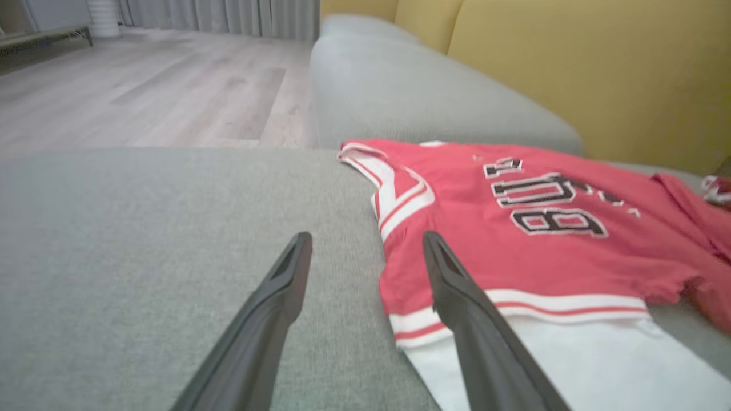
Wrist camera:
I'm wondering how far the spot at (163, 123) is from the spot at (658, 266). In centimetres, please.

145.0 cm

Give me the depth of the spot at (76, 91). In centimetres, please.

127.6 cm

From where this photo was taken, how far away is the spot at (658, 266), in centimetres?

18.5 cm

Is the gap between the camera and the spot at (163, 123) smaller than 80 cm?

no

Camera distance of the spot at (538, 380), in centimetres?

5.5 cm

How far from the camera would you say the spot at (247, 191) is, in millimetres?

236 mm

